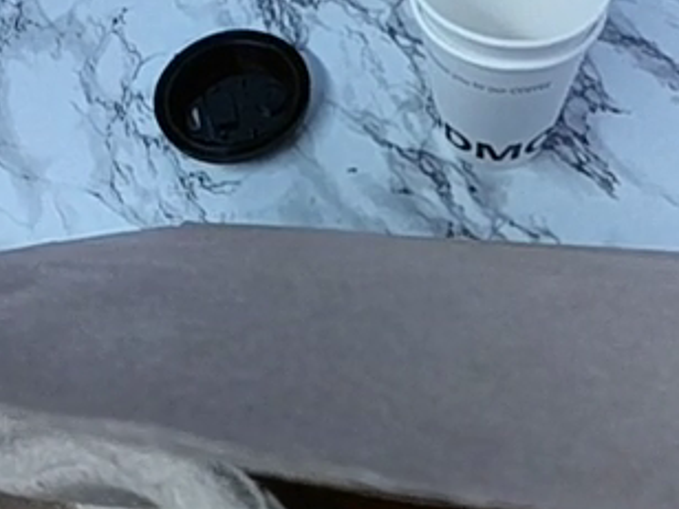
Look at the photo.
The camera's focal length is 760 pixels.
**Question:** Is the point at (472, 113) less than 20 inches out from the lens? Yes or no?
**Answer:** yes

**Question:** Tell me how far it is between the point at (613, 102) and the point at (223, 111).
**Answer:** 9.0 inches

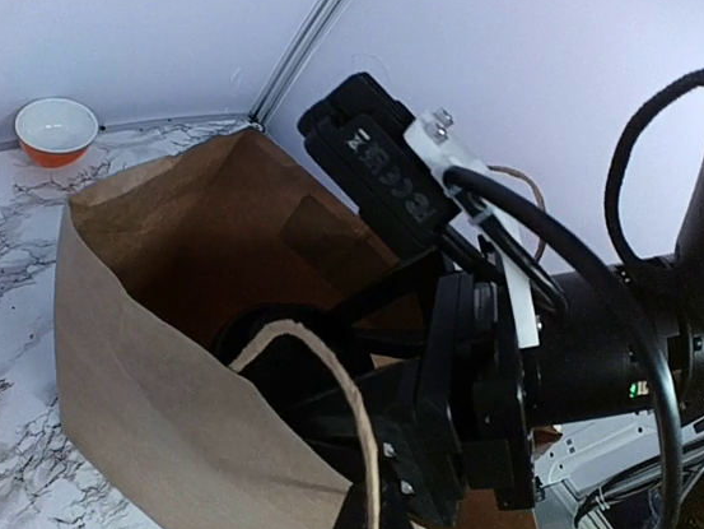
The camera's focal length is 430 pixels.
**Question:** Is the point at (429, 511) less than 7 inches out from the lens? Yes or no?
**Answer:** yes

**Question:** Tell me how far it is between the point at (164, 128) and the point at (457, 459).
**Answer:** 27.7 inches

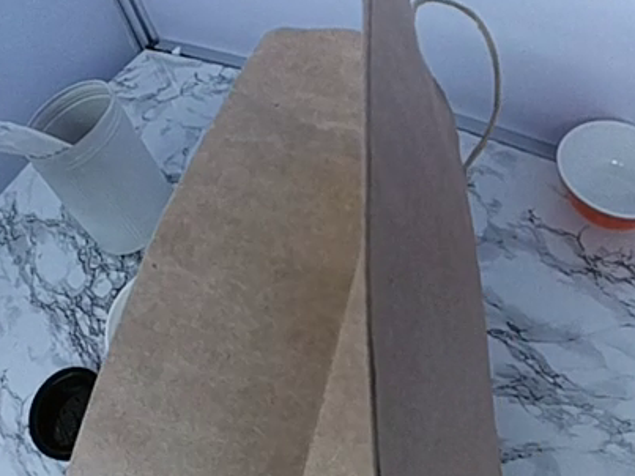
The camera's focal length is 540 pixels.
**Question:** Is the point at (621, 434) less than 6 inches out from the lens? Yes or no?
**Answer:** no

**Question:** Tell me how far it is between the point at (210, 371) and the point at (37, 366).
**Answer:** 18.1 inches

